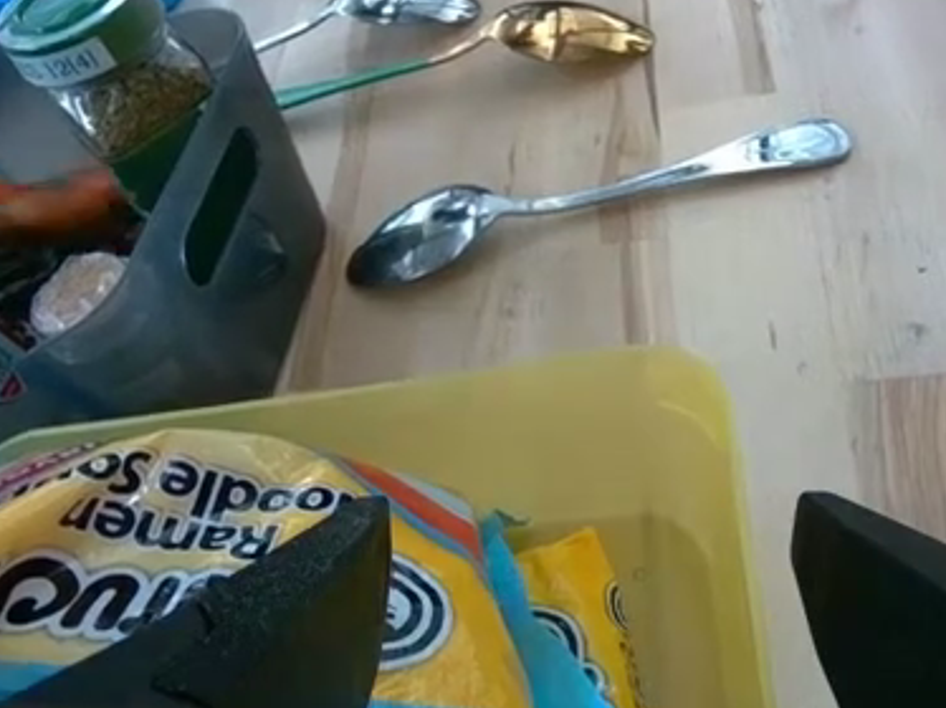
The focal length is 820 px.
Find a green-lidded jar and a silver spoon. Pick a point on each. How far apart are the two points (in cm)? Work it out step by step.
Green-lidded jar: at (89, 39), depth ≈ 22.0 cm
Silver spoon: at (426, 236), depth ≈ 29.1 cm
Difference in the image plane ≈ 9.3 cm
Depth difference = 29.1 - 22.0 = 7.1 cm
Distance = √(difference in the image plane² + depth difference²) = √(9.3² + 7.1²) = 11.7 cm
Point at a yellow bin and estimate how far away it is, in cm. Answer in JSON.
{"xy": [583, 438], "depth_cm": 19.6}
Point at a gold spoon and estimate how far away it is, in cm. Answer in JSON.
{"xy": [555, 31], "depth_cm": 33.0}
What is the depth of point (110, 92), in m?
0.232
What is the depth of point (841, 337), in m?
0.240
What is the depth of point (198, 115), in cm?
24.5
